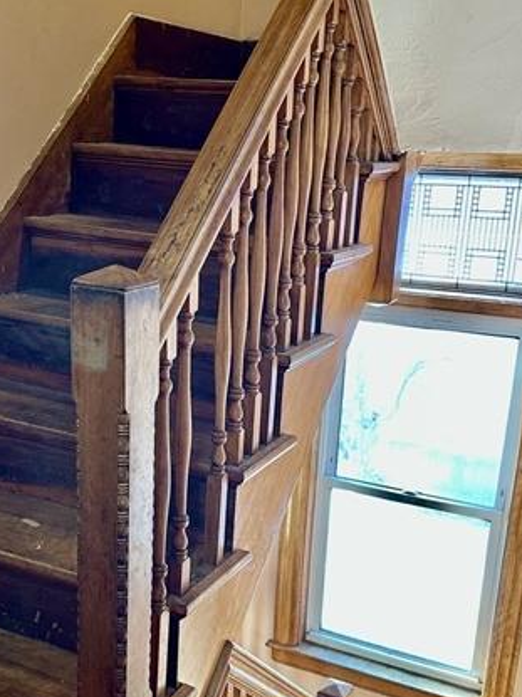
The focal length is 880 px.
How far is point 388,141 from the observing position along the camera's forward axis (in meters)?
2.40

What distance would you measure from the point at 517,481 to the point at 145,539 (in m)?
2.49

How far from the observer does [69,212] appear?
257 centimetres

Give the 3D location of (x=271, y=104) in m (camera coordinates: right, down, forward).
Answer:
(0.02, -0.46, 1.72)

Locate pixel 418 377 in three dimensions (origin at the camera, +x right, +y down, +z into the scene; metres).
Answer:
(0.67, 0.13, 3.78)

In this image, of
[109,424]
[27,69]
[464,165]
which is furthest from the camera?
[464,165]

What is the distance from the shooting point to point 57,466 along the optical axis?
202 centimetres

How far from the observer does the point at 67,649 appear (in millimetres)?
1761

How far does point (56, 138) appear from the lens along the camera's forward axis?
98.6 inches

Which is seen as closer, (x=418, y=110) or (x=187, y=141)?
(x=418, y=110)

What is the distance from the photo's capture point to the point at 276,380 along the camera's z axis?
1974 mm

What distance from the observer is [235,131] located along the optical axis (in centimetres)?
164

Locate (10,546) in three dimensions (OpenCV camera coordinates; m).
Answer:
(-0.52, 0.41, 1.77)

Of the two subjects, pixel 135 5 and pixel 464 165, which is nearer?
pixel 135 5

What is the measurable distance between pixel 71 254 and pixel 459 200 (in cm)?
182

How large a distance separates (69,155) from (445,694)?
276 cm

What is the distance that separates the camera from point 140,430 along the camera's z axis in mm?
1367

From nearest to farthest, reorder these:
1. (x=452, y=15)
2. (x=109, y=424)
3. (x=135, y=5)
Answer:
1. (x=109, y=424)
2. (x=452, y=15)
3. (x=135, y=5)

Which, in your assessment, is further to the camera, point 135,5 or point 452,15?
point 135,5

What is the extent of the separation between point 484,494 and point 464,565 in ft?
1.11

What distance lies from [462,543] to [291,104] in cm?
251

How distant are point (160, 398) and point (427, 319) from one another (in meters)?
2.39

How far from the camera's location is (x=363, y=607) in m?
4.09
